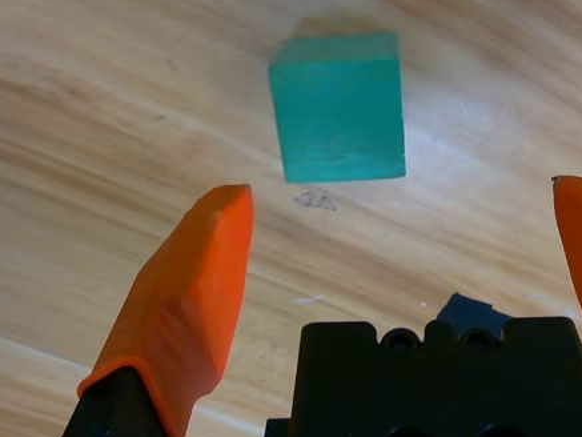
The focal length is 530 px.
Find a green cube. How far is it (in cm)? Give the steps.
Position in the image: (337, 107)
Opposite edges: (274, 112), (403, 103)
Size in the image = √((403 − 274)² + (112 − 103)²) = 129 px
Physical size ≈ 4.1 cm
Distance from the camera = focal length × physical size / size in the image = 530 × 4.1 / 129 = 16.8 cm
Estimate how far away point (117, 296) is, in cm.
24.9
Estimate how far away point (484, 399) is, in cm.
6.7
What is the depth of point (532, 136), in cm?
20.8
